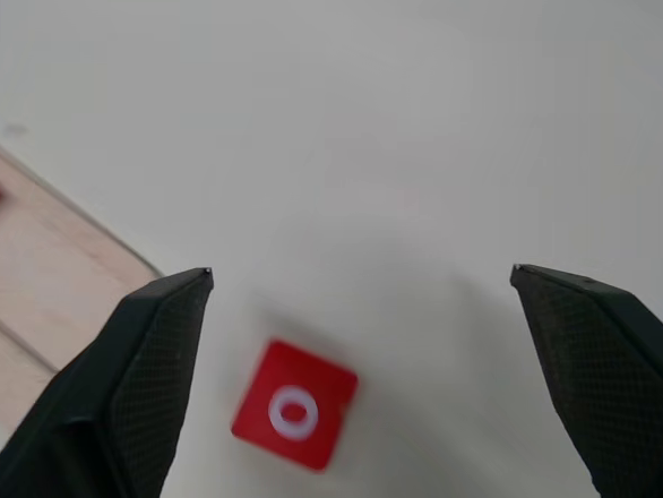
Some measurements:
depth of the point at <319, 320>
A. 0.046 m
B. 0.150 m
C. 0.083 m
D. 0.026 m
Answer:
B. 0.150 m
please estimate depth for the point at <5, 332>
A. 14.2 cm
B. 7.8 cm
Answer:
A. 14.2 cm
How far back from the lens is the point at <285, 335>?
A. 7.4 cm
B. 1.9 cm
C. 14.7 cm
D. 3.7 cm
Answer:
C. 14.7 cm
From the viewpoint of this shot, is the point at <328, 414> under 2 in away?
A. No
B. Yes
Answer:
A. No
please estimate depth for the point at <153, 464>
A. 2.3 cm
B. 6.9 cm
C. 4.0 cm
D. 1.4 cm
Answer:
B. 6.9 cm
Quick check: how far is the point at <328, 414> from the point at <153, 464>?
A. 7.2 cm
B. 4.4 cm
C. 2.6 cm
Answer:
A. 7.2 cm
